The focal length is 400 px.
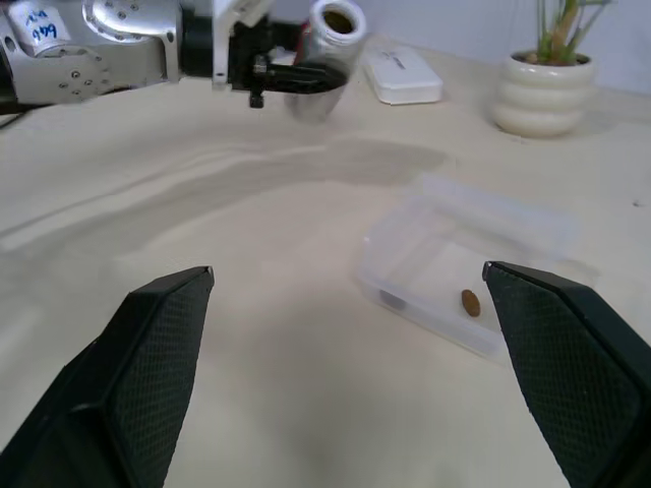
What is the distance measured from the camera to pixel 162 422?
0.070 meters

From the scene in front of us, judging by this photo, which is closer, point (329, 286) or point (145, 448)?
point (145, 448)

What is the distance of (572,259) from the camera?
27.8 centimetres

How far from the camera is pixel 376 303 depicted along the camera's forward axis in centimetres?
25.5

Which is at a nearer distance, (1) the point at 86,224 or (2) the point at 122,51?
(2) the point at 122,51

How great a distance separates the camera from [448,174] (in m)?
0.387

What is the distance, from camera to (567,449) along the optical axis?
7.0cm

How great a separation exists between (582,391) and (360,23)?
301 millimetres

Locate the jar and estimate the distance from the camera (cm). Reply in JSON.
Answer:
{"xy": [331, 35], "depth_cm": 29.3}

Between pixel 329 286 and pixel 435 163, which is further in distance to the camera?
pixel 435 163

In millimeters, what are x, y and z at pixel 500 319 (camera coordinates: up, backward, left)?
(-19, -97, -44)

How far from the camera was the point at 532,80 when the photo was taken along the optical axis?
1.383ft

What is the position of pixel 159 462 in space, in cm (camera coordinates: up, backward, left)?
(-3.8, -6.8, 2.8)

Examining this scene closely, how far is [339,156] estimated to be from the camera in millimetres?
427

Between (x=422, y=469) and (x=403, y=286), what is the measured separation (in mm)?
117

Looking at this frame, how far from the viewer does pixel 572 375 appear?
0.069 m

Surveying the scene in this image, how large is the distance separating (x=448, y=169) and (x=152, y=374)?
1.237ft

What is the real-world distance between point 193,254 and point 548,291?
26.8 centimetres
